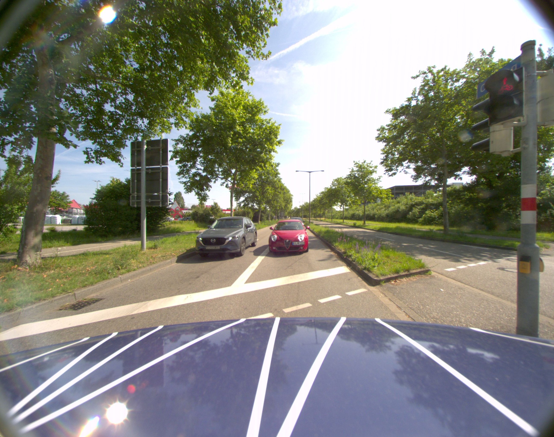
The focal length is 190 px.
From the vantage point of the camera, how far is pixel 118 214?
48.3 ft

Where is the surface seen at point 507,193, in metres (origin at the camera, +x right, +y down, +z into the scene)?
(23.30, -2.80, 19.80)

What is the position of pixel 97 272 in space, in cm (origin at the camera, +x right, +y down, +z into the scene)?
(-528, 150, 568)

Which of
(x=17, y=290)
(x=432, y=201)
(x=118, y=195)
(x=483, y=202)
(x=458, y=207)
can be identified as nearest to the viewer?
(x=17, y=290)

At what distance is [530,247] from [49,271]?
1912 cm

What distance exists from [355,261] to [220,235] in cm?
504

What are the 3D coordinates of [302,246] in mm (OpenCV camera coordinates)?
(1068, 1124, 8366)

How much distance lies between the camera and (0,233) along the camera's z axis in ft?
31.1

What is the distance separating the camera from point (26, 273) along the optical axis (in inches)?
178

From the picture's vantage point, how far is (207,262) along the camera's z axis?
25.0ft

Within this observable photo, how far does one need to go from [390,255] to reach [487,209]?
967 inches

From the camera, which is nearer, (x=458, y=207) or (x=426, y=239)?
(x=426, y=239)

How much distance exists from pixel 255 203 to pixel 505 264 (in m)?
32.8

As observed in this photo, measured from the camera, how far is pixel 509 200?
2051 centimetres

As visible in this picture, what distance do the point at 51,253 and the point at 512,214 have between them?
33.9 metres

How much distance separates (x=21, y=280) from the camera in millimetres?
4395

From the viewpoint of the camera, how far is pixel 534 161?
11265mm

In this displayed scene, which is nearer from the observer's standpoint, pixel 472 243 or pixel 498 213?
pixel 472 243

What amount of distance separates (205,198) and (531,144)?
2450 centimetres

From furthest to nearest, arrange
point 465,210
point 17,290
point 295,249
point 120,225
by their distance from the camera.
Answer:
point 465,210 > point 120,225 > point 295,249 > point 17,290

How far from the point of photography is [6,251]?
9003 mm

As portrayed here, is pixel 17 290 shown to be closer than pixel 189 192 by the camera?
Yes

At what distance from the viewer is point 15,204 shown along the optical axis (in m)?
9.67
